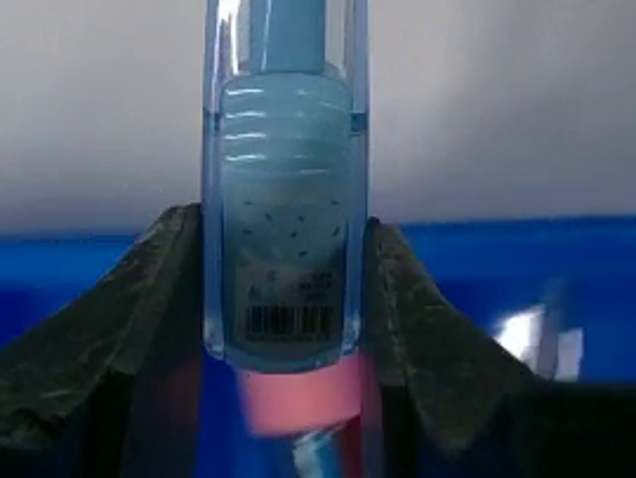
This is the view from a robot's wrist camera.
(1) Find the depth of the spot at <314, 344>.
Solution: roughly 14.0 cm
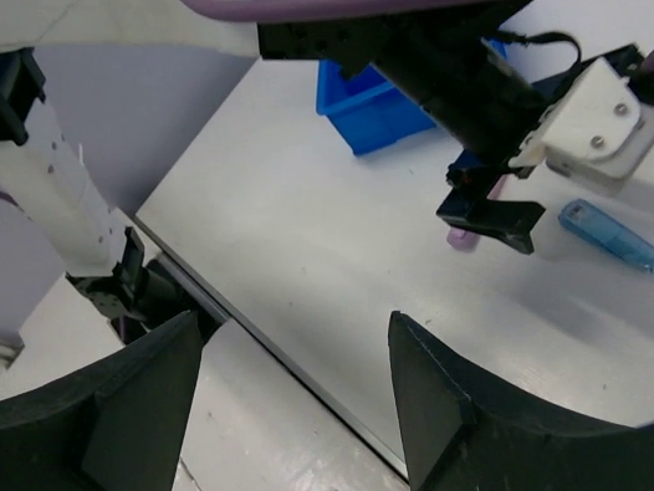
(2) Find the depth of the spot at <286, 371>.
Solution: roughly 49.0 cm
